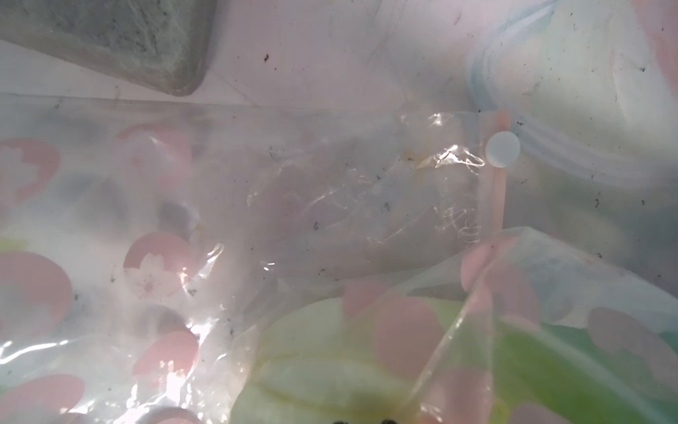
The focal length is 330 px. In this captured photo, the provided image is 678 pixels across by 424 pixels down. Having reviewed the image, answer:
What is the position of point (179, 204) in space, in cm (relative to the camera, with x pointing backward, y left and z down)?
(-14.6, 6.7, -0.2)

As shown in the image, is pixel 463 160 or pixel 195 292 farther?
pixel 463 160

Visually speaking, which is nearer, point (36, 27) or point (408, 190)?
point (36, 27)

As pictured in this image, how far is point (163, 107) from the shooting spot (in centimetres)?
14.3

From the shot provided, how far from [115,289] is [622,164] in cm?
28.6

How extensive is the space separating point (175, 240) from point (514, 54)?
191 mm

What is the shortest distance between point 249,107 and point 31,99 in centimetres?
7.6

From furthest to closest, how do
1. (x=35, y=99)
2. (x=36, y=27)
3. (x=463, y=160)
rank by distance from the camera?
(x=463, y=160), (x=35, y=99), (x=36, y=27)

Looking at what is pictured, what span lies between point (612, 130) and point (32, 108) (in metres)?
0.290

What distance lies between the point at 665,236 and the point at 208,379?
0.987 feet

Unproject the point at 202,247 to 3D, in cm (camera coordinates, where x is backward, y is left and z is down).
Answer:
(-14.9, 6.0, 1.6)

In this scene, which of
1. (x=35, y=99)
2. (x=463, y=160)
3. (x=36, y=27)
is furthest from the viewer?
(x=463, y=160)

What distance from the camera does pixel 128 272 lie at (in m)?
0.144

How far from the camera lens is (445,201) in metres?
0.173

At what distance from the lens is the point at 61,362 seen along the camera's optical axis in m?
0.140

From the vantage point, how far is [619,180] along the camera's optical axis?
0.199m

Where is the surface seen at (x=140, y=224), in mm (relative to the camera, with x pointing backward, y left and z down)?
(-144, 82, 6)

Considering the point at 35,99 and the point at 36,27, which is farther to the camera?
the point at 35,99

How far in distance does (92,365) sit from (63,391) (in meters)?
0.014

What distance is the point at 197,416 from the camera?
0.148 meters

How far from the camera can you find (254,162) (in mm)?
152

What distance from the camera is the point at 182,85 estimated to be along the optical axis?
129 mm

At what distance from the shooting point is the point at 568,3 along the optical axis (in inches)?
7.17
